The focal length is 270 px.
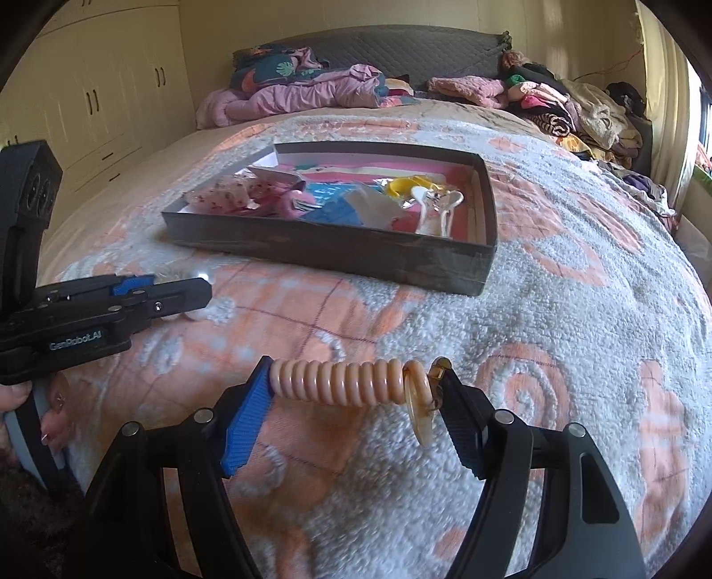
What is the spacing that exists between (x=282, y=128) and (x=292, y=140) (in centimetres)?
18.0

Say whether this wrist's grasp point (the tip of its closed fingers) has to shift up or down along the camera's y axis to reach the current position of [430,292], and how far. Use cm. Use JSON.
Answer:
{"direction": "up", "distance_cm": 3.6}

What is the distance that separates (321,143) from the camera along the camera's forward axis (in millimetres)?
347

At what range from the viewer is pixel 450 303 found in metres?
0.159

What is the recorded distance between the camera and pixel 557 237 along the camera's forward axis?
0.202 m

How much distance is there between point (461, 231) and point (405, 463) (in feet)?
0.597

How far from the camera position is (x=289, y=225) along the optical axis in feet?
0.570

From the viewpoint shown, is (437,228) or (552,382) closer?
(552,382)

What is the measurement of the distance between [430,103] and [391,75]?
62.3 centimetres

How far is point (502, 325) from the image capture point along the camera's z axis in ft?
0.471

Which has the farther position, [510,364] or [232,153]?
[232,153]

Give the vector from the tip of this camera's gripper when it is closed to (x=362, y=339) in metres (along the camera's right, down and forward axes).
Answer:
(0.004, -0.011, 0.021)

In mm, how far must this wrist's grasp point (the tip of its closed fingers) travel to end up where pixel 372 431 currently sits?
32

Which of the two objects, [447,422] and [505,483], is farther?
[447,422]

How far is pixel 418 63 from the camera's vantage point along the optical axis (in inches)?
52.59

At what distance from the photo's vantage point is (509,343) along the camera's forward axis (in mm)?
134

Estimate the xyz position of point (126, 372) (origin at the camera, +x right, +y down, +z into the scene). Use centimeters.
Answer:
(-16.1, 5.6, 13.7)

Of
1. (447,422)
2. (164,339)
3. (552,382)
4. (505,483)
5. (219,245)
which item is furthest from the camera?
(219,245)

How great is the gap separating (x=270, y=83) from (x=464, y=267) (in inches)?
58.61

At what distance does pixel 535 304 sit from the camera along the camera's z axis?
0.148 m

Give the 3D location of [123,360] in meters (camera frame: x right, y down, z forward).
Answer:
(-0.169, 0.050, 0.144)

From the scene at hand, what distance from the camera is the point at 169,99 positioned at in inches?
65.82

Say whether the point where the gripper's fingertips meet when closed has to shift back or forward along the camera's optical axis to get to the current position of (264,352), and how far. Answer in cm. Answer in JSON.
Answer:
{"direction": "forward", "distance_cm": 2.0}

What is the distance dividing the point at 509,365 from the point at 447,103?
58.07 inches

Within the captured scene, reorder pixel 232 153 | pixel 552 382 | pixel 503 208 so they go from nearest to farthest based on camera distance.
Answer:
pixel 552 382 < pixel 503 208 < pixel 232 153

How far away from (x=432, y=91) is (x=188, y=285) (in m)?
1.876

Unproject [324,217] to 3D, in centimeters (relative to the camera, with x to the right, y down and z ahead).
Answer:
(-2.1, -5.5, 19.2)
